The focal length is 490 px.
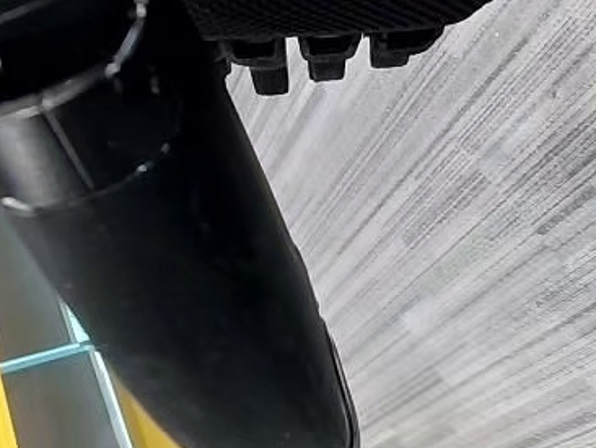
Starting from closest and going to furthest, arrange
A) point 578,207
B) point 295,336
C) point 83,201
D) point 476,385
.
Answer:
point 83,201 → point 295,336 → point 578,207 → point 476,385

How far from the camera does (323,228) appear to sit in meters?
0.959

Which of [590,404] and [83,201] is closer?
[83,201]

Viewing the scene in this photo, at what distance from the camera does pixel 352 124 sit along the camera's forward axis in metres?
0.862

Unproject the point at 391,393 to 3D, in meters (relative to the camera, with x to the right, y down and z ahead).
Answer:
(0.164, 0.298, 0.890)

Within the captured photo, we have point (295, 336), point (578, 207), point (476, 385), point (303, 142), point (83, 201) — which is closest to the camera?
point (83, 201)

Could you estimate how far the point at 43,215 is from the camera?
0.196ft

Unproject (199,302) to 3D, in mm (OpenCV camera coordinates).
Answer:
(-15, 12, 73)

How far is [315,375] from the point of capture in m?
0.092

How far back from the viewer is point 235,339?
3.12 inches

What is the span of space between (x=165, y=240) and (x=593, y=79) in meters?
0.641

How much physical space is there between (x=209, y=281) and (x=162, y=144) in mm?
22

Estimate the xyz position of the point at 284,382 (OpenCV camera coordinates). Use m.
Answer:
(-0.003, 0.028, 0.088)

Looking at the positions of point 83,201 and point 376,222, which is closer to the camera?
point 83,201

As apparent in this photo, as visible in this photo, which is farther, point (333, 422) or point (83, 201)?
point (333, 422)

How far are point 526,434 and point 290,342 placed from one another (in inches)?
29.49

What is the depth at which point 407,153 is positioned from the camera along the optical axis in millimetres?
784

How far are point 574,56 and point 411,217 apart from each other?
0.314 metres

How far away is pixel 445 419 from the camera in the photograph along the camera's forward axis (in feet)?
2.660

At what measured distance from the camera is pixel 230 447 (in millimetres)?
92

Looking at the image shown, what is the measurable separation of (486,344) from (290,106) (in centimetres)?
55.9

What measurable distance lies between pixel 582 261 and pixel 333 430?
2.015 ft

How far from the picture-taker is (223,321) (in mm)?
77
